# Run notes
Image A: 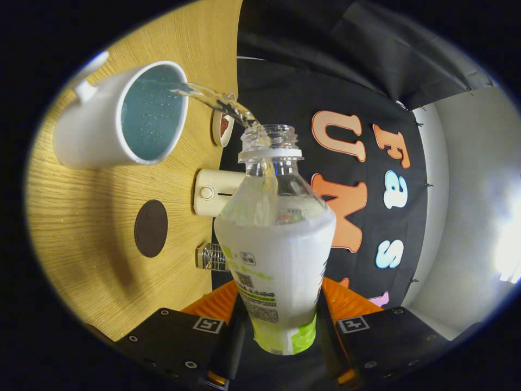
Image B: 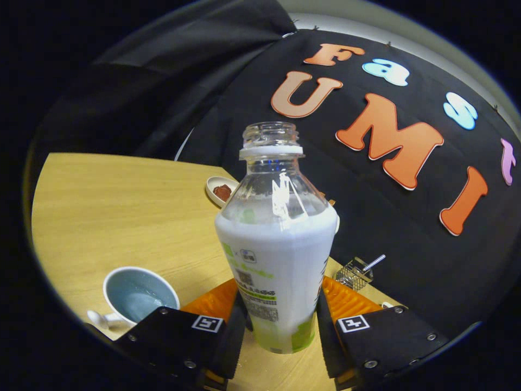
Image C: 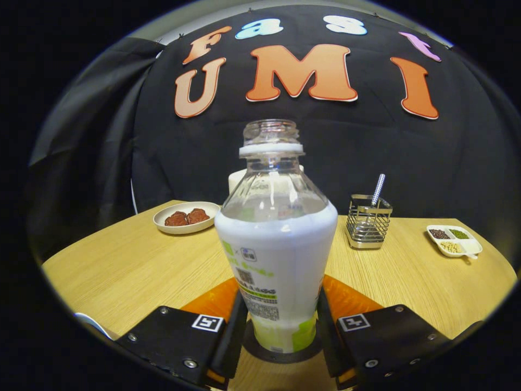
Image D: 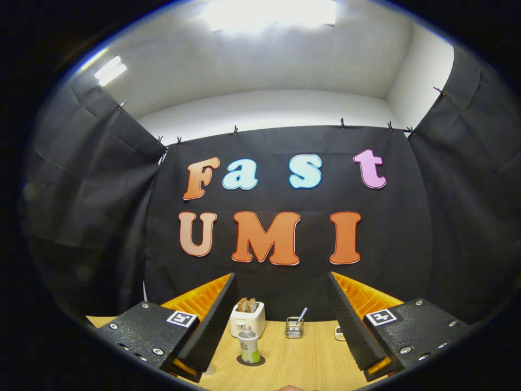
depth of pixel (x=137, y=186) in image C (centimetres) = 83.9
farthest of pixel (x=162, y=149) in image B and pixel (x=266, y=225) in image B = pixel (x=162, y=149) in image B
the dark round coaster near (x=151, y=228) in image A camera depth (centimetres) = 21.8
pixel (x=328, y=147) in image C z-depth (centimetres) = 44.2
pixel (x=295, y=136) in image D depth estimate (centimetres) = 109.6
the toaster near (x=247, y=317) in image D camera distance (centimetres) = 50.2
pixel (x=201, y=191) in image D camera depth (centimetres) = 108.8
